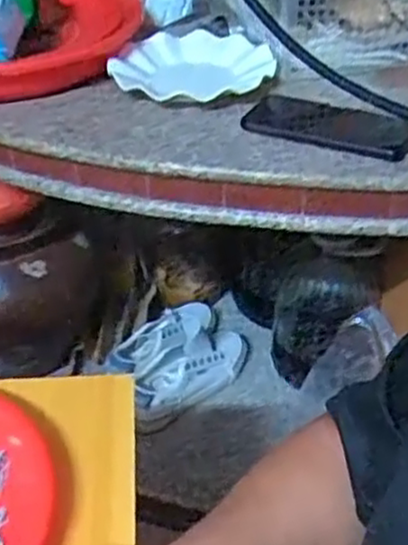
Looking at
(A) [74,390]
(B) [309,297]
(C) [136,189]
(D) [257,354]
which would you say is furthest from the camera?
(D) [257,354]

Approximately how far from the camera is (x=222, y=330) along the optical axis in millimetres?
1233

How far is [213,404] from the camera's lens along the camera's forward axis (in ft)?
3.641

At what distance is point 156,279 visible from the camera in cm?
124.7

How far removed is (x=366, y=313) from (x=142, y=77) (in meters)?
0.416

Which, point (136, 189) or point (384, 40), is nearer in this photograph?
point (136, 189)

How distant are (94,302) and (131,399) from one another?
613mm

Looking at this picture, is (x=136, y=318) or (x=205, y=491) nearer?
(x=205, y=491)

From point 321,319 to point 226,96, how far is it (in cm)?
42.4

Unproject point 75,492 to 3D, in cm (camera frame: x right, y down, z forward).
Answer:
(-8.9, 15.1, 48.4)

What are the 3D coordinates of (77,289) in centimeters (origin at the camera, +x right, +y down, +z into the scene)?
(-19.5, 2.6, 110.1)

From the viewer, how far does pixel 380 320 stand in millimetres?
938

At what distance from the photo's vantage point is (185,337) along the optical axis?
111.9cm

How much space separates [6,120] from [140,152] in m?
0.165

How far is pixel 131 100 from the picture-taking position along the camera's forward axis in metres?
0.777

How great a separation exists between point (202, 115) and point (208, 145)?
7.8 centimetres

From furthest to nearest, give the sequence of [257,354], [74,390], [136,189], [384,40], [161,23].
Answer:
[257,354] → [161,23] → [384,40] → [136,189] → [74,390]

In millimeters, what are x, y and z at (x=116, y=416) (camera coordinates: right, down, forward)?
(-66, 109, 536)

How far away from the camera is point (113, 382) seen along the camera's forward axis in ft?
1.827

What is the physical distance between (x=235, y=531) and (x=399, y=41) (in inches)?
25.90

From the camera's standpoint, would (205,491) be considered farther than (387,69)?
Yes

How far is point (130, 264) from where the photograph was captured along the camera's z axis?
1.150m

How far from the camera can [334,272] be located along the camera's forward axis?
1009 mm
